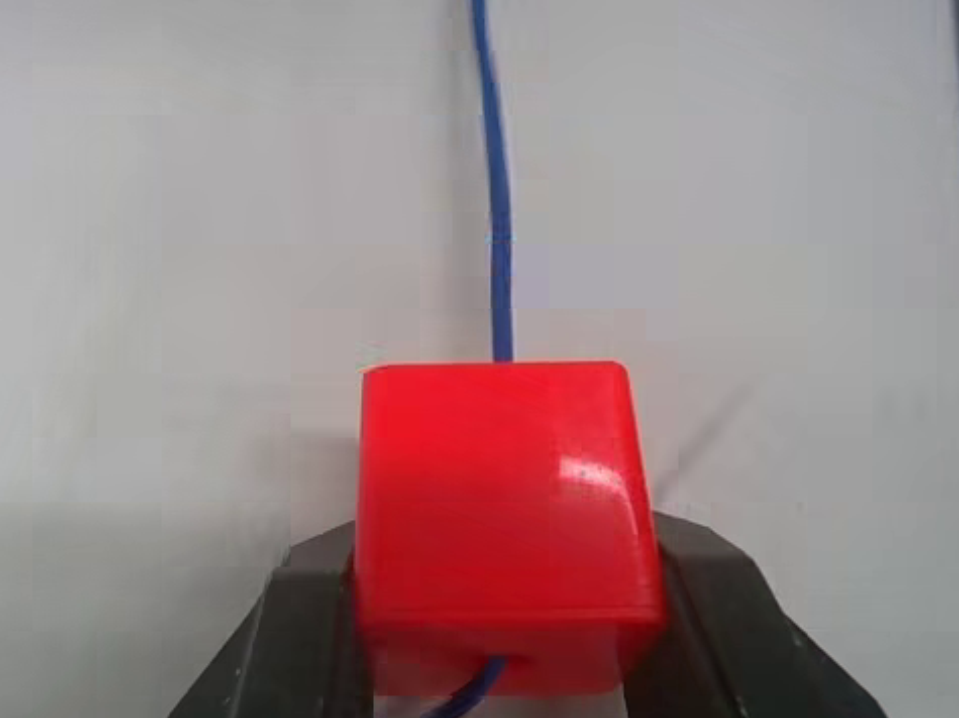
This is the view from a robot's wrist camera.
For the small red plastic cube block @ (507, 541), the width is 3 cm.
